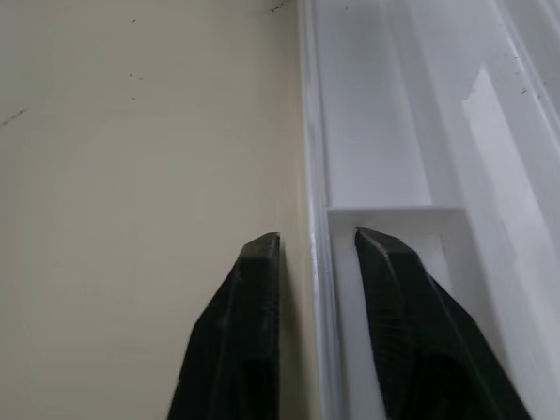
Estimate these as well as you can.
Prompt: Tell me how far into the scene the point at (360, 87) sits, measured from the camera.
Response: 13.1 centimeters.

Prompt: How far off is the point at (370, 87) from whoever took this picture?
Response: 13.1 centimeters.

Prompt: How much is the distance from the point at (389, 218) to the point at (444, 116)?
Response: 4.7 centimeters.

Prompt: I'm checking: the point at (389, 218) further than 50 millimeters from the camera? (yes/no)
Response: Yes.

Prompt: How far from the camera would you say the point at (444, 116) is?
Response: 12.4 centimeters.

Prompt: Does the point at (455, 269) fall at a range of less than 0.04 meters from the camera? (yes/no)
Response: No.

